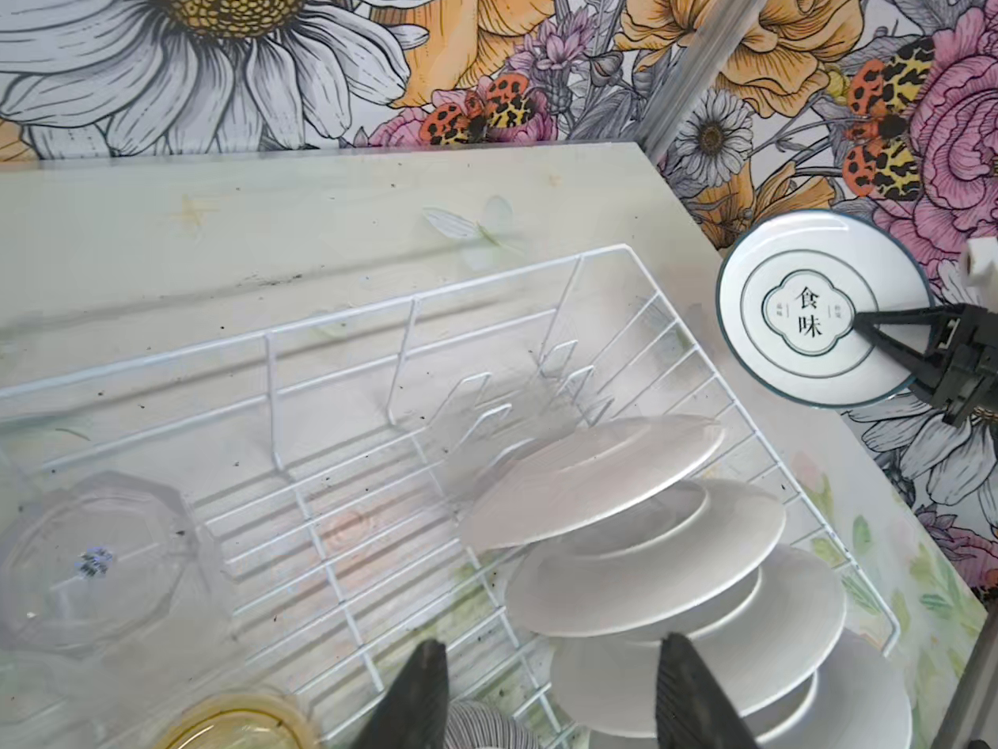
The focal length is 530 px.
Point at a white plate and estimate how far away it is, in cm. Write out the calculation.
Position in the image: (767, 636)
Opposite edges: (570, 715), (844, 594)
Size in pixels = √((844 - 570)² + (715 - 594)²) = 300 px
True size ≈ 15.3 cm
Distance from the camera = focal length · true size / size in pixels = 530 · 15.3 / 300 = 27.0 cm
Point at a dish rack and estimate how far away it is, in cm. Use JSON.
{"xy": [324, 431], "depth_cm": 37.8}
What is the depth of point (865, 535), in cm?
56.8
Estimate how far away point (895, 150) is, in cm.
60.6
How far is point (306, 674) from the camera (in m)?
0.30
